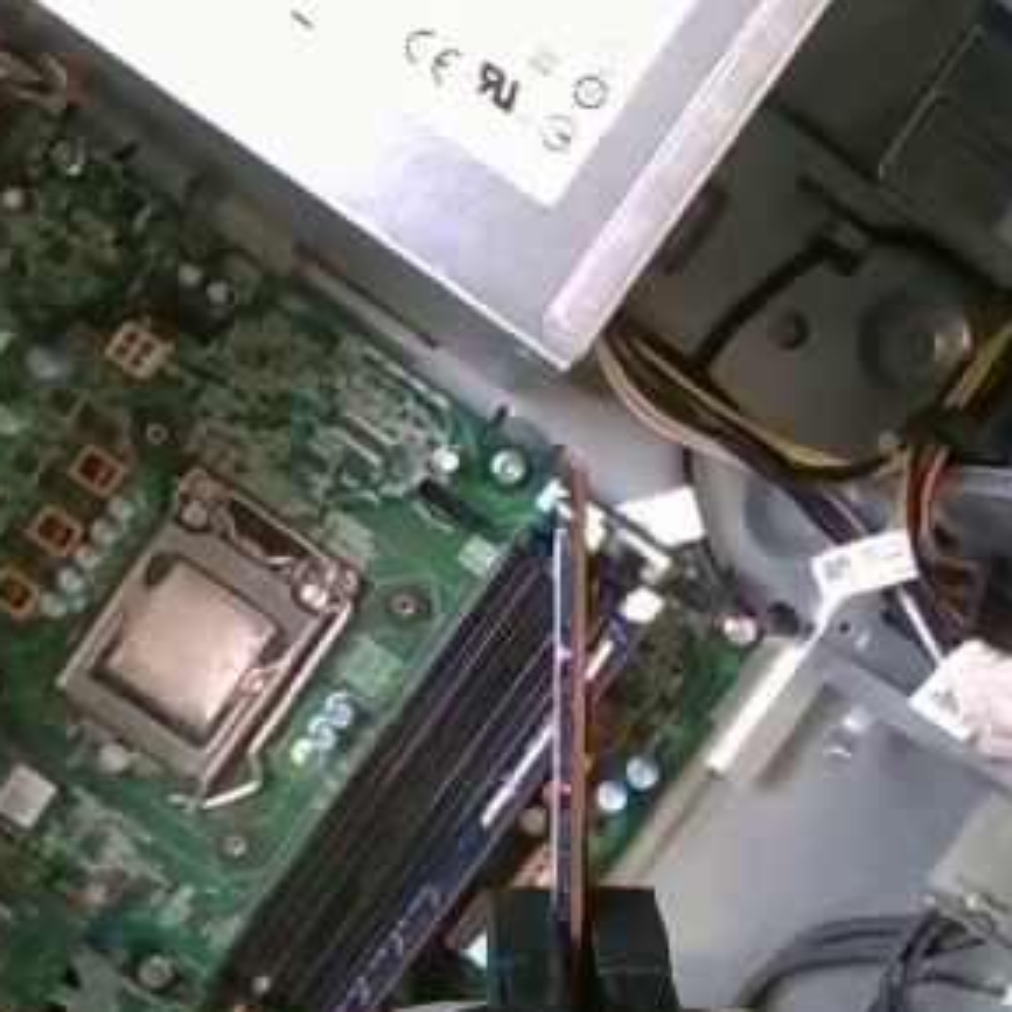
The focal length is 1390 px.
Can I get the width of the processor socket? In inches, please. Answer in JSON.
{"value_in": 1.9}

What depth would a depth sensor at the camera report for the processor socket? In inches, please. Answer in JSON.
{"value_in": 13.5}

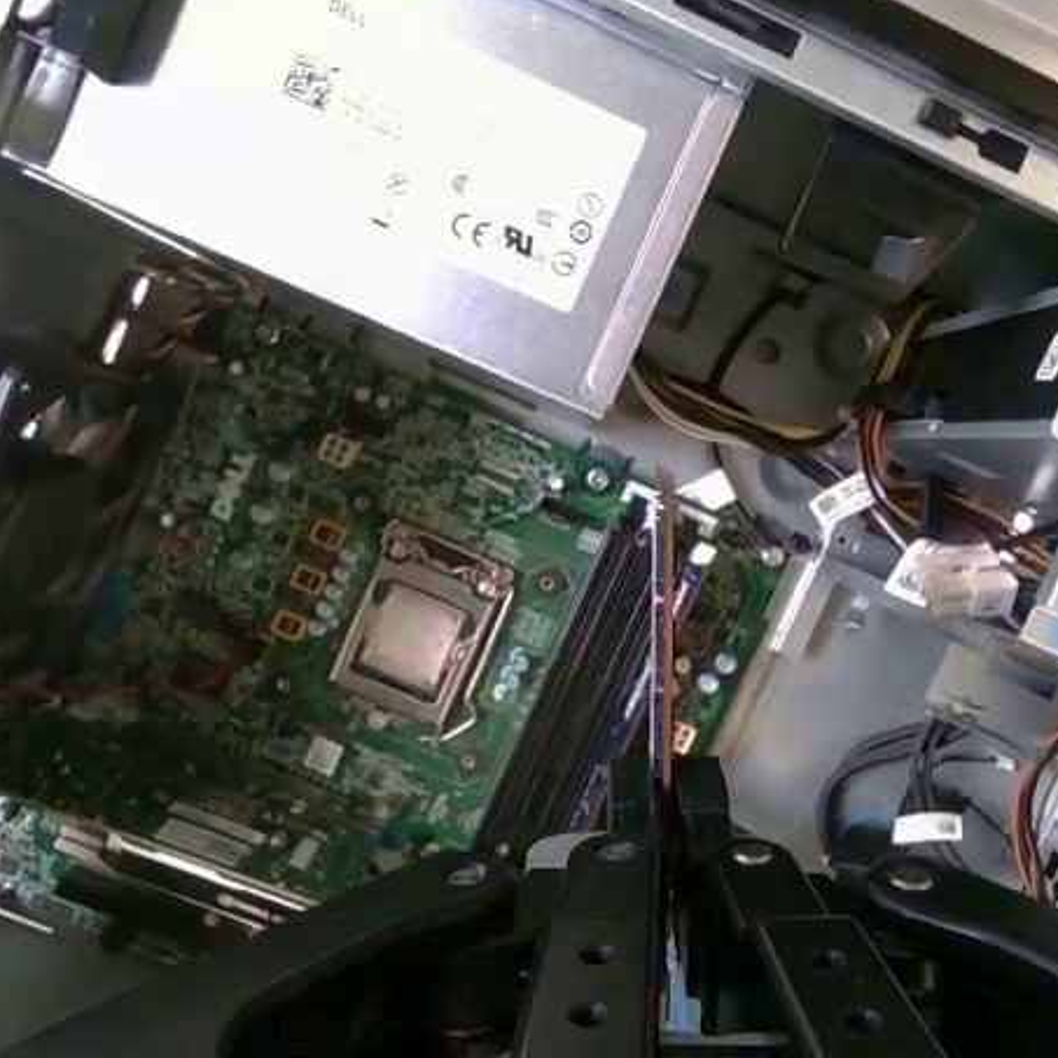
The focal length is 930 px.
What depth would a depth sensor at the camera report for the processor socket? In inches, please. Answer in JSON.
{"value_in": 13.5}

